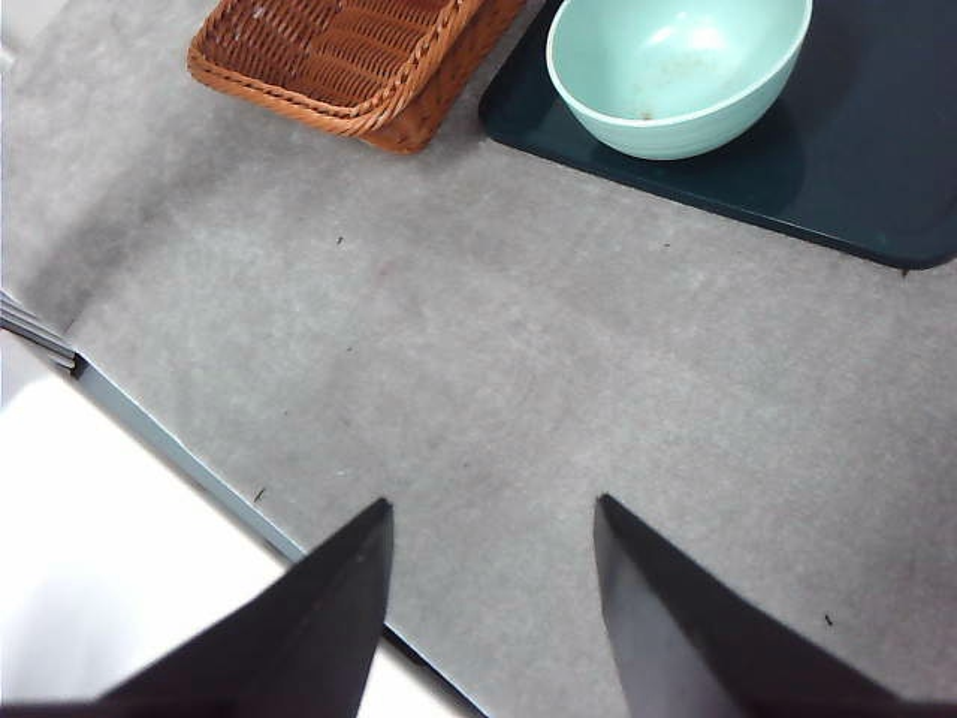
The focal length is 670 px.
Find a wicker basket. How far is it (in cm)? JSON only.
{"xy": [374, 71], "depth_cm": 45.6}
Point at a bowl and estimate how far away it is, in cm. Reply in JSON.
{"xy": [666, 78], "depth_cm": 37.1}
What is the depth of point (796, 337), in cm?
29.9
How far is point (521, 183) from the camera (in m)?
0.386
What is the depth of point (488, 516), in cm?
31.6
